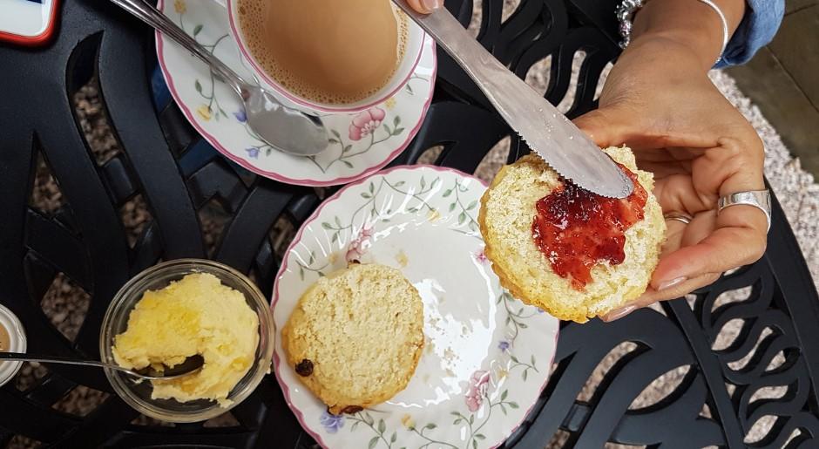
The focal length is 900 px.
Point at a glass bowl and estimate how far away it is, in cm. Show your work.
Location: (145, 388)
Edge pixels: (106, 374), (267, 302)
Span in pixels = sqrt((267 - 106)^2 + (374 - 302)^2) = 176 px
True span ≈ 8.0 cm
Depth = focal length * true span / span in pixels = 900 * 8.0 / 176 = 40.9 cm
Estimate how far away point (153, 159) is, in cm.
42.6
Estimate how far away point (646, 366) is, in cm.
49.2
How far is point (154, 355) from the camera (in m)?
0.400
